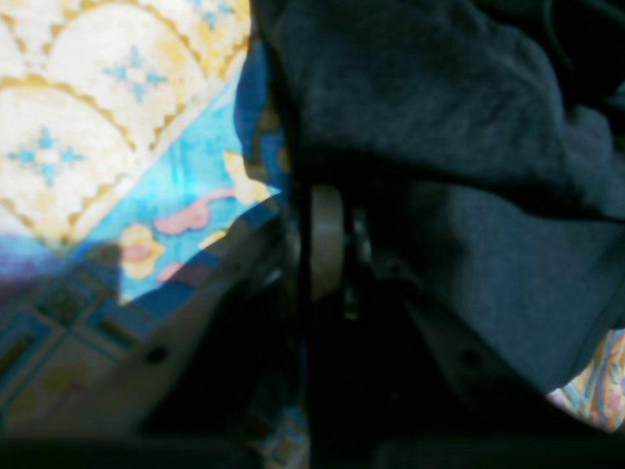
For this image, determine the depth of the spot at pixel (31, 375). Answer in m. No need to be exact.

About 0.09 metres.

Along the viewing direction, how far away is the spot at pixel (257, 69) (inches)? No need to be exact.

Approximately 4 inches.

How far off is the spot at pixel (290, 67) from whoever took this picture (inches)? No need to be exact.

Around 4 inches.

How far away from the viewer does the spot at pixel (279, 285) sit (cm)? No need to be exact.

It's about 9 centimetres away.

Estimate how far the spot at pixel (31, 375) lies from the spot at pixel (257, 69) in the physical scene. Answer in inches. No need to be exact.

Close to 4 inches.

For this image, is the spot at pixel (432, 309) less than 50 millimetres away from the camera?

nope

